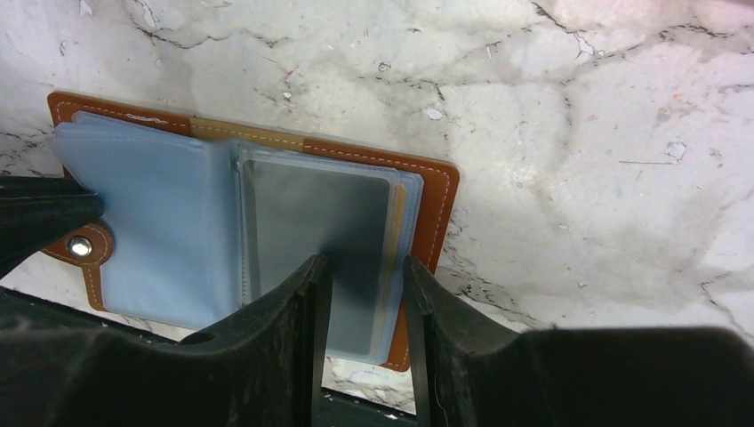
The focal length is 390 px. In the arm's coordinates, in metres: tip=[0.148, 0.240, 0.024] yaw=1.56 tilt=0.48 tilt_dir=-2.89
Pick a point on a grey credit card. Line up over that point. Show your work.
Grey credit card: pixel (315, 209)
Going straight down, the gripper lands at: (367, 259)
Offset right in the image: about -0.019 m
Offset up in the image: about 0.021 m
Image right, in the arm's axes = (cos(yaw), sin(yaw)) = (cos(1.56), sin(1.56)) = (0.011, 1.000)
Image up, in the arm's axes = (-sin(yaw), cos(yaw)) = (-1.000, 0.011)
Move = offset right * image right + offset up * image up = -0.019 * (0.011, 1.000) + 0.021 * (-1.000, 0.011) = (-0.021, -0.019) m
Target = tip + move = (0.148, 0.240) + (-0.021, -0.019) = (0.127, 0.221) m
Length of the move = sqrt((-0.021)^2 + (-0.019)^2) = 0.028 m
Lined up to begin with (within 0.02 m)? 0.028 >= 0.02, so no
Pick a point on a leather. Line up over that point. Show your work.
Leather: pixel (438, 171)
Going straight down, the gripper lands at: (367, 259)
Offset right in the image: about 0.026 m
Offset up in the image: about 0.034 m
Image right, in the arm's axes = (cos(yaw), sin(yaw)) = (cos(1.56), sin(1.56)) = (0.011, 1.000)
Image up, in the arm's axes = (-sin(yaw), cos(yaw)) = (-1.000, 0.011)
Move = offset right * image right + offset up * image up = 0.026 * (0.011, 1.000) + 0.034 * (-1.000, 0.011) = (-0.034, 0.026) m
Target = tip + move = (0.148, 0.240) + (-0.034, 0.026) = (0.114, 0.266) m
Length of the move = sqrt((-0.034)^2 + 0.026^2) = 0.043 m
Lined up to begin with (within 0.02 m)? 0.043 >= 0.02, so no
